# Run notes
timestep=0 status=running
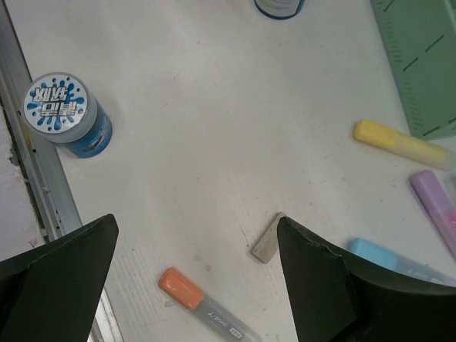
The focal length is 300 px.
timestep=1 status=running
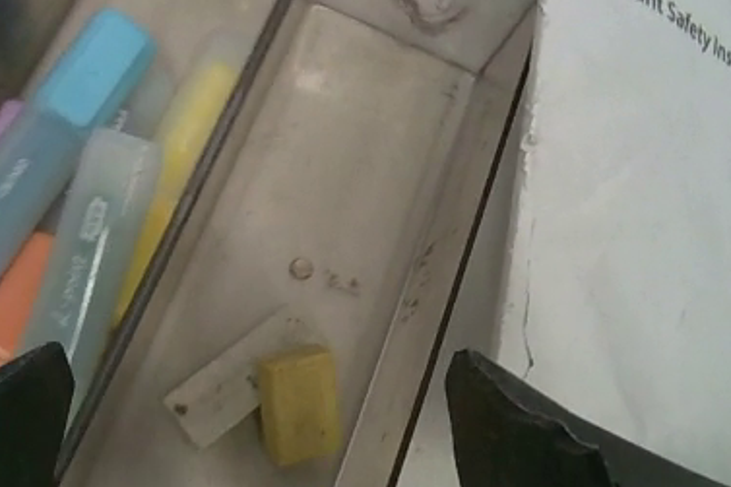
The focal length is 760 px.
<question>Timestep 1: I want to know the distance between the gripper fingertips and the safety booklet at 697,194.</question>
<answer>193 millimetres</answer>
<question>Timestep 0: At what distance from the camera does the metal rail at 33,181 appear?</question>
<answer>334 millimetres</answer>
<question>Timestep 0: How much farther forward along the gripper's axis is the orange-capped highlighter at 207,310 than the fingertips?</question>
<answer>13 millimetres</answer>
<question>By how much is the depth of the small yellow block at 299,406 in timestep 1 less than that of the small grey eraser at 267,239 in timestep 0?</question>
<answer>79 millimetres</answer>
